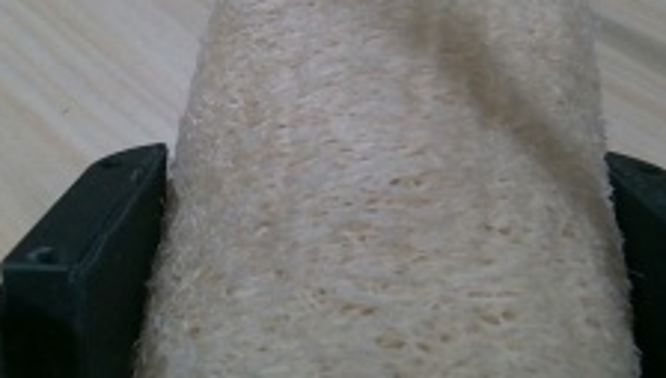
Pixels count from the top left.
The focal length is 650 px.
Is the surface at column 176, row 55 further back in the scene than the surface at column 66, row 316?
yes
Estimate the camera's range to the surface at column 658, row 102. Use inches. Number only.
7.6
distance camera the surface at column 69, row 78
Use inches. Number only.
7.4
Give the depth of the surface at column 52, row 334 relative to the camera. Use inches. Number only.
2.5
distance from the surface at column 69, row 78 to the surface at column 52, row 334 in inches? Number only.
5.6
